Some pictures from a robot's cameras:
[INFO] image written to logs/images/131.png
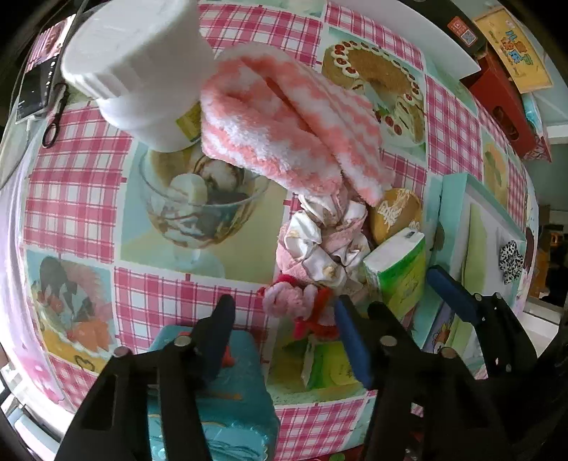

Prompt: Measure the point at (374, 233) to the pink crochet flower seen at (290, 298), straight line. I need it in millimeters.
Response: 76 mm

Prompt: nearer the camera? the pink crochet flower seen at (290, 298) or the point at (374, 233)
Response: The pink crochet flower seen at (290, 298)

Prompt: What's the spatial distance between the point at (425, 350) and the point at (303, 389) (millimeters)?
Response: 129 mm

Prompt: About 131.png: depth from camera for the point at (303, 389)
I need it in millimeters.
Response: 167 mm

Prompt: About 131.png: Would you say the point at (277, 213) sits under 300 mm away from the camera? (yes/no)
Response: Yes

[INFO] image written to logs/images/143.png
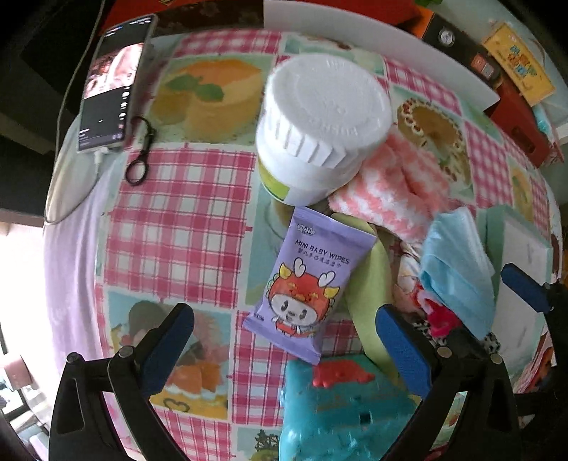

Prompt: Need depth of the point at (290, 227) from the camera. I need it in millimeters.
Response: 159 mm

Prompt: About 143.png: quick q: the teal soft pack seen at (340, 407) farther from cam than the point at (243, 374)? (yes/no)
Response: No

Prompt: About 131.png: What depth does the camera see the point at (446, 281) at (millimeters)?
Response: 127 mm

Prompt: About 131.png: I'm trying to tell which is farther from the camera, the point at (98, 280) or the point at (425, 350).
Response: The point at (425, 350)

